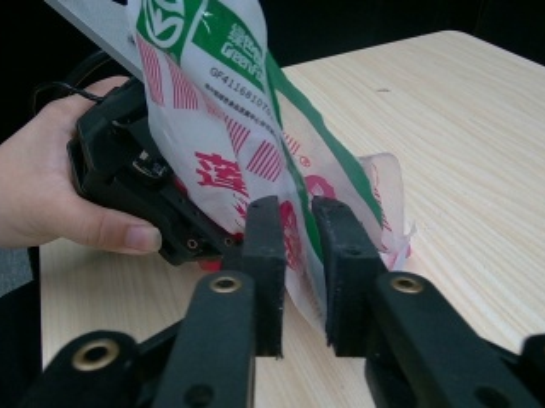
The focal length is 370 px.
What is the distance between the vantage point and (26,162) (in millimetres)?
183

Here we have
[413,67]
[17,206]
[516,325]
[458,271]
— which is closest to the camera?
[17,206]

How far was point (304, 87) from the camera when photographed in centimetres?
44.8

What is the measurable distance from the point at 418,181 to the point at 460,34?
0.361 meters

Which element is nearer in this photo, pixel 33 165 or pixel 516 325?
pixel 33 165

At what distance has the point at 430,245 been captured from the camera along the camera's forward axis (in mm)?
275

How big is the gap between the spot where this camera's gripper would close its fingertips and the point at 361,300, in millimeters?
40

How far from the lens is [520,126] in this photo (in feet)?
1.251

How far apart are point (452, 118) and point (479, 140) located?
0.042 metres

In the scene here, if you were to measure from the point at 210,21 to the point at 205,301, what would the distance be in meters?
0.067

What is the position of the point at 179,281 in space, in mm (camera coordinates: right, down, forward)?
(-65, 54, 256)

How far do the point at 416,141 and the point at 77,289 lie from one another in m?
0.322

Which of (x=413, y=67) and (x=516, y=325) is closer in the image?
(x=516, y=325)

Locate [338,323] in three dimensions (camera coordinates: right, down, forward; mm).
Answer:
(14, 26, 79)

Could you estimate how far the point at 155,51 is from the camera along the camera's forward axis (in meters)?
0.096

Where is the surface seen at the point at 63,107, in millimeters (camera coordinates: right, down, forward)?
(-112, -52, 194)

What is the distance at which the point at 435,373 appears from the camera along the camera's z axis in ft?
0.167

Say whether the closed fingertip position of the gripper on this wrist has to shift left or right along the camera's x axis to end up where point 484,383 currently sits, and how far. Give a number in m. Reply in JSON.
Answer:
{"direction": "right", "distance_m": 0.022}

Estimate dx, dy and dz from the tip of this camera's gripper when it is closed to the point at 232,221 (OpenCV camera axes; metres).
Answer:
(-0.023, 0.001, 0.045)

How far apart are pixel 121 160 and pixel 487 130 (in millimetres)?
360

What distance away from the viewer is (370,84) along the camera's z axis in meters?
0.452

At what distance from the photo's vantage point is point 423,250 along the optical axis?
272 millimetres

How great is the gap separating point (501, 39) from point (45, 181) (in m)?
1.567

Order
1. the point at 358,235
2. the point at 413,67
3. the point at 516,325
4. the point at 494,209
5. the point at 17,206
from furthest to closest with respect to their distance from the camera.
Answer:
the point at 413,67, the point at 494,209, the point at 516,325, the point at 17,206, the point at 358,235

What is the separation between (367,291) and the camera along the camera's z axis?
0.076m

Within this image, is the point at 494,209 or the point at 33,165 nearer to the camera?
the point at 33,165

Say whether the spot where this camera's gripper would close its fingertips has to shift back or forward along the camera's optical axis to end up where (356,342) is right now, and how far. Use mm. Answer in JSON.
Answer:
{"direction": "back", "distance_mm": 32}
